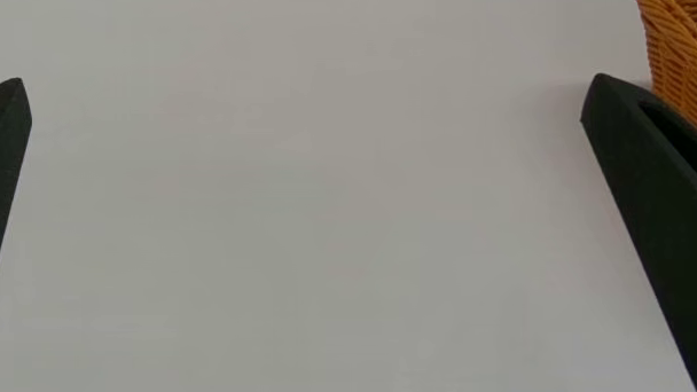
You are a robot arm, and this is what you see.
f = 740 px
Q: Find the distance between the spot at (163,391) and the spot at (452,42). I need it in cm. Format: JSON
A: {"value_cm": 32.8}
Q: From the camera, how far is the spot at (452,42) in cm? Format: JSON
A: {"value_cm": 53.5}
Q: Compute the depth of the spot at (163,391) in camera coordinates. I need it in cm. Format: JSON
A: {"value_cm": 32.0}
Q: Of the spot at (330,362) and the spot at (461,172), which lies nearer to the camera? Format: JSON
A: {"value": "spot at (330,362)"}
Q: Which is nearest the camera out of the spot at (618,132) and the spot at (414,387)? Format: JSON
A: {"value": "spot at (618,132)"}
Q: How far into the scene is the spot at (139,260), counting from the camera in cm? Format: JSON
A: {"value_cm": 36.8}
